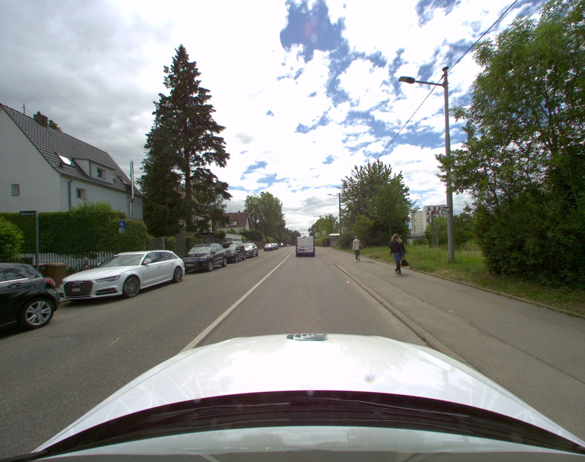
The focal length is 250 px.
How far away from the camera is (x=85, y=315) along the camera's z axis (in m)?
6.19

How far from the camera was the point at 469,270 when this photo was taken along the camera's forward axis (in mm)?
8811

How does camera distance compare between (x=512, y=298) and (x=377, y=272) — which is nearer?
(x=512, y=298)

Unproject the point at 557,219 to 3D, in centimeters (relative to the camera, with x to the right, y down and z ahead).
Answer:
(639, -26, 573)

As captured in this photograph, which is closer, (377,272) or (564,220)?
(564,220)

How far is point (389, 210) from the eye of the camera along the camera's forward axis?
1042 inches

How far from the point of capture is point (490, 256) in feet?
25.2

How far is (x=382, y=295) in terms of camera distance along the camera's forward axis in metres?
6.38

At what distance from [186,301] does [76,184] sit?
67.9 ft

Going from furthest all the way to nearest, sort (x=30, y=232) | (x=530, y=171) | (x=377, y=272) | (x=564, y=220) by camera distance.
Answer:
(x=30, y=232)
(x=377, y=272)
(x=530, y=171)
(x=564, y=220)

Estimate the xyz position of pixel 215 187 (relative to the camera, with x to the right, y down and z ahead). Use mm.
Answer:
(-9040, -5052, 30144)

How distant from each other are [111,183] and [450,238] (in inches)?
1114

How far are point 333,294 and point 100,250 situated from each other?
13.2 metres

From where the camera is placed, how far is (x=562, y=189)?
567cm

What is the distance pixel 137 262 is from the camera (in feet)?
35.0

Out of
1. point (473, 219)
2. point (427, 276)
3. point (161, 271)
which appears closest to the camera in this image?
point (473, 219)

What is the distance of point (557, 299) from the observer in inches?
198

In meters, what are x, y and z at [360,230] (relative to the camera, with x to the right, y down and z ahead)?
(7.93, -0.05, 28.42)

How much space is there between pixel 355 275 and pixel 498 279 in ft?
15.4

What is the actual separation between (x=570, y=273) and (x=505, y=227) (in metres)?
1.76

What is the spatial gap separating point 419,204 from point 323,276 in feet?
64.5

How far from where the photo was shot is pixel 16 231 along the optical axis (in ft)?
30.8

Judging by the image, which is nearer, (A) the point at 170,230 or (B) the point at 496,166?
(B) the point at 496,166
